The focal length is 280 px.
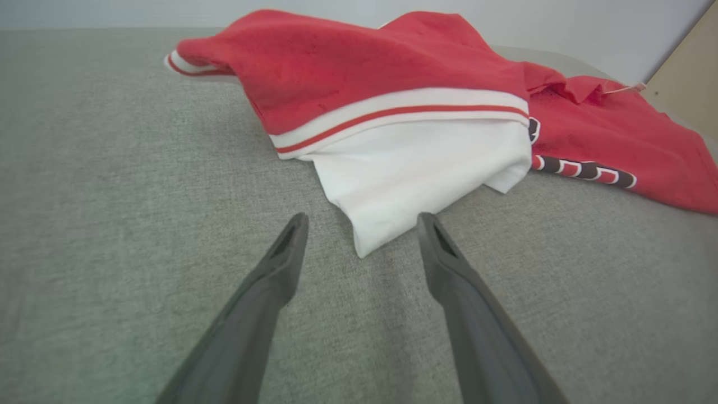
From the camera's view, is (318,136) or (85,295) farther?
(318,136)

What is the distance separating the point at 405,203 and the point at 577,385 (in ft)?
0.334

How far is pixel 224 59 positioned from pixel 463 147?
12.2 cm

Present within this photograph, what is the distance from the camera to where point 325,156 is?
0.147 metres

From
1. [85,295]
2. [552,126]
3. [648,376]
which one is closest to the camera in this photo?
[85,295]

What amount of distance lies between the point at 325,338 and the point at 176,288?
0.058 meters

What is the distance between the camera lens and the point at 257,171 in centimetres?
13.9

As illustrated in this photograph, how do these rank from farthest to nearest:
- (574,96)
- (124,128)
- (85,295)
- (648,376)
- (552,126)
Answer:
(574,96) → (552,126) → (124,128) → (648,376) → (85,295)

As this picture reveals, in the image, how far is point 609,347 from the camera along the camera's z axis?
4.64 inches

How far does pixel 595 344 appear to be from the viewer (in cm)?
11.8

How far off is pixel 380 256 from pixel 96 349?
105 mm

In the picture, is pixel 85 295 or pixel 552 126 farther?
pixel 552 126

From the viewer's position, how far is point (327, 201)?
0.136 metres

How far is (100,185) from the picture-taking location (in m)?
0.119

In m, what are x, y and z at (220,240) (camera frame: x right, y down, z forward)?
(-0.057, 0.019, 0.113)

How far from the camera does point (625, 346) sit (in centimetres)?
12.0

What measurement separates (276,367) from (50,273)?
89mm

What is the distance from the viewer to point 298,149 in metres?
0.142

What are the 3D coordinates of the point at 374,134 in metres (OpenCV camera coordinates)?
(0.009, -0.032, 0.148)

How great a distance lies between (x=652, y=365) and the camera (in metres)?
0.116

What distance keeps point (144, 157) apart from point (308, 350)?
119 millimetres

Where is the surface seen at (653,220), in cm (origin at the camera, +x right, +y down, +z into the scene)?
(20.6, 1.9, 18.2)

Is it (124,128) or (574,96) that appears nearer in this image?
(124,128)
